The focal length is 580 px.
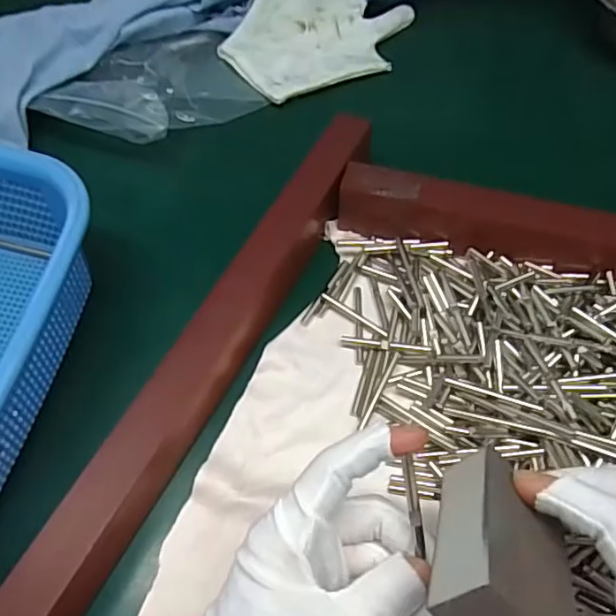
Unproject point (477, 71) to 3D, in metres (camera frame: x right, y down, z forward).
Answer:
(0.134, -0.184, 0.464)

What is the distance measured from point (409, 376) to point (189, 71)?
0.304 m

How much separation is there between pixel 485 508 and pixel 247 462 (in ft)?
0.504

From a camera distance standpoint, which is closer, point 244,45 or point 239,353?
point 239,353

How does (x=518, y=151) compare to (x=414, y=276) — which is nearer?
(x=414, y=276)

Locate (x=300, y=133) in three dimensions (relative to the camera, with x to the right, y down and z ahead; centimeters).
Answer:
(-0.5, -13.7, 46.9)

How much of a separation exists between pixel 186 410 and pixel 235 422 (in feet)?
0.101

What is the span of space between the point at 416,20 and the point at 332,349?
335 mm

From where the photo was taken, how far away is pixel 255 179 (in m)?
0.467

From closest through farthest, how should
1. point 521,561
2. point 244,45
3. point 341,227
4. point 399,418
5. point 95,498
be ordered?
1. point 521,561
2. point 95,498
3. point 399,418
4. point 341,227
5. point 244,45

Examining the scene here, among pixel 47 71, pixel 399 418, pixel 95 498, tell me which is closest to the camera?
pixel 95 498

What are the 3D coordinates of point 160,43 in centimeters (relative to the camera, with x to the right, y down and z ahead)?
(-11.9, -21.3, 48.7)

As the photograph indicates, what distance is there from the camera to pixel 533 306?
1.102 feet

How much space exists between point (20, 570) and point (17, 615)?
18 mm

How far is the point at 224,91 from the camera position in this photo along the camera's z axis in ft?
1.548

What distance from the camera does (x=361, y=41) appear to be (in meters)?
0.489

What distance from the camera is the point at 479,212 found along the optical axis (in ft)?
1.191

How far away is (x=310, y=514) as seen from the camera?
0.679 feet

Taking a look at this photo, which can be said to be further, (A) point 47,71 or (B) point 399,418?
(A) point 47,71

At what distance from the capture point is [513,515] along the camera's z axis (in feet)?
0.662

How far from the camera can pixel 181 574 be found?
285 millimetres

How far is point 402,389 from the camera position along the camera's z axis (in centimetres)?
32.8

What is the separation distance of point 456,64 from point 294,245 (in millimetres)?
229
